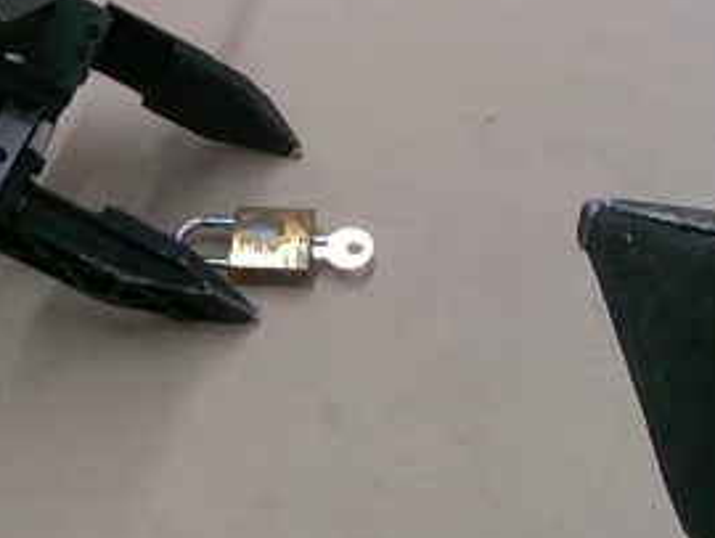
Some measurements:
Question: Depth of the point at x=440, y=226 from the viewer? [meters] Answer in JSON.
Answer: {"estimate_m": 0.312}

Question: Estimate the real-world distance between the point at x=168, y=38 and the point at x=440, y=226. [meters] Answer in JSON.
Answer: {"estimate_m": 0.100}

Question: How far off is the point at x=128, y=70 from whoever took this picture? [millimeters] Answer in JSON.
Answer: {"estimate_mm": 317}

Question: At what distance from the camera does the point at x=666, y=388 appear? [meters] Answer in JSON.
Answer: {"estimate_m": 0.096}

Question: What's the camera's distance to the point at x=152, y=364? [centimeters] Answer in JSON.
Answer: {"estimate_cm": 27.9}

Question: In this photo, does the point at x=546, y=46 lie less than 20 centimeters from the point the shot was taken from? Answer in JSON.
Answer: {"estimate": false}

